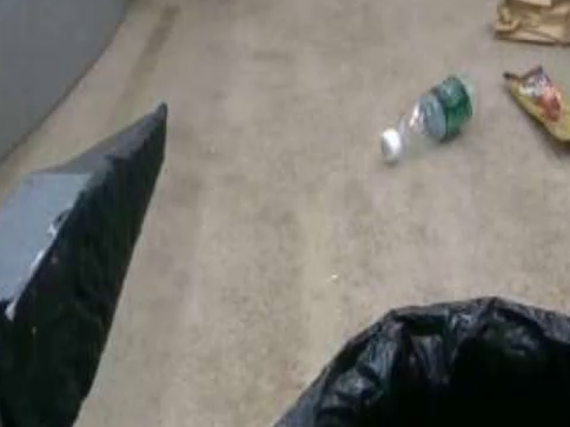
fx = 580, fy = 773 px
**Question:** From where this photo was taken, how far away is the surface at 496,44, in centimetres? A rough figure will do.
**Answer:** 109 cm

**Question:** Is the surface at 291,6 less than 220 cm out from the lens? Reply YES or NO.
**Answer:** YES

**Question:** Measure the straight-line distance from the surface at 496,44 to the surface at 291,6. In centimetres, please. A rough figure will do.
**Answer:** 48 cm

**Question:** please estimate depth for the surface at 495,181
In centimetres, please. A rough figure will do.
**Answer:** 78 cm

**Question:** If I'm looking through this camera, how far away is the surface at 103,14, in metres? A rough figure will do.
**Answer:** 1.21 m

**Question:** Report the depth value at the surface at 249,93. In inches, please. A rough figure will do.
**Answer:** 41 in

